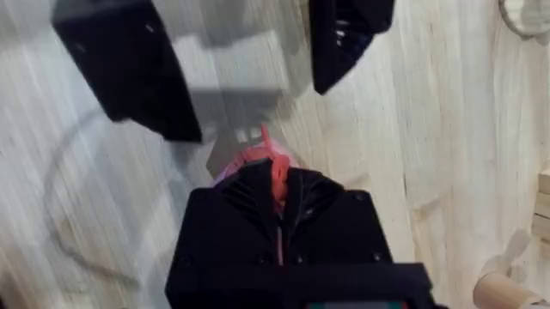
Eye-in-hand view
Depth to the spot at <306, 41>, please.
approximately 30.5 centimetres
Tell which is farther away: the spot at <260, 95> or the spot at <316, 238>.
the spot at <260, 95>
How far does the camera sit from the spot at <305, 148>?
approximately 32.5 centimetres
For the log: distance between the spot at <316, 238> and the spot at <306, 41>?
approximately 22.0 centimetres
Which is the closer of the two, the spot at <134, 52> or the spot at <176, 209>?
the spot at <134, 52>
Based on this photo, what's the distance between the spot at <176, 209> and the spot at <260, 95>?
approximately 13.5 centimetres
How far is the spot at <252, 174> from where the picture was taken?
approximately 18.0 centimetres
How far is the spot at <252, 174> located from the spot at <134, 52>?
approximately 8.6 centimetres
